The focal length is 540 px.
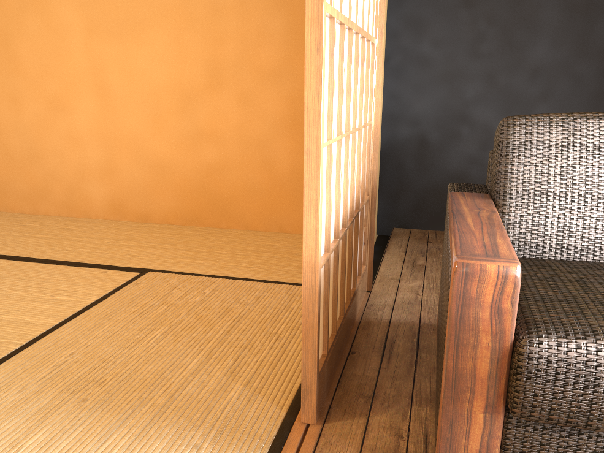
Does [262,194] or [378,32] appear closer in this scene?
[378,32]

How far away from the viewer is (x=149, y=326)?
1942 mm

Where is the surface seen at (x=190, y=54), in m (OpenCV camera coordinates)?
(-0.63, -0.97, 3.09)

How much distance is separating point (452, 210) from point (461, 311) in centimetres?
46

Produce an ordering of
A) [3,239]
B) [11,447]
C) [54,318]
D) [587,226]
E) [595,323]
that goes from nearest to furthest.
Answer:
[595,323]
[11,447]
[587,226]
[54,318]
[3,239]

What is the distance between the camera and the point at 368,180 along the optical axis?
2160 mm

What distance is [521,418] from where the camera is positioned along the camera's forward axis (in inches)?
40.3

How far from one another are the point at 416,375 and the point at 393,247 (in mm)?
1367

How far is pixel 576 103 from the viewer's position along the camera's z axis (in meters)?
2.94

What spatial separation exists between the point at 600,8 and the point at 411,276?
5.69 ft

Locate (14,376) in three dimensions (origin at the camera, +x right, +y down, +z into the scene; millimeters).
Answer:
(-848, 443, 1602)

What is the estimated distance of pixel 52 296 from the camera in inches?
87.0

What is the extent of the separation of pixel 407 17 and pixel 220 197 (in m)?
1.47

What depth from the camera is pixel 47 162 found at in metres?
3.49

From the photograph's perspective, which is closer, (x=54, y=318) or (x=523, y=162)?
(x=523, y=162)

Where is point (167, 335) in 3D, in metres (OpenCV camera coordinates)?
(-0.47, 0.38, 1.88)

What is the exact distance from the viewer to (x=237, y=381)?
1.58 meters

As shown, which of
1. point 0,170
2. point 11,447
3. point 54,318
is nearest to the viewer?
point 11,447

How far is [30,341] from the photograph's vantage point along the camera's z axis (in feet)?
5.97

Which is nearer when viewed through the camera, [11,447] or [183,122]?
[11,447]

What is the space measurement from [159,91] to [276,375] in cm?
213

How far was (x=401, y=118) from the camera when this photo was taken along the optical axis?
3187mm

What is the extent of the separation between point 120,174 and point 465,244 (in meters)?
2.73
